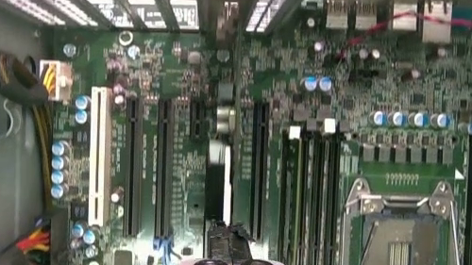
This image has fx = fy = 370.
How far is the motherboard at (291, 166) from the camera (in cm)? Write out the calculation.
Physical span ≈ 27.1 cm
Opposite edges: (53, 161), (467, 171)
Span in the image = √((467 − 53)² + (171 − 161)²) = 414 px
Depth = focal length × physical span / span in the image = 370 × 27.1 / 414 = 24.2 cm
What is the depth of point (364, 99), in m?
0.243
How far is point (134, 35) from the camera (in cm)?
24.3
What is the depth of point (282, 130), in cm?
24.3
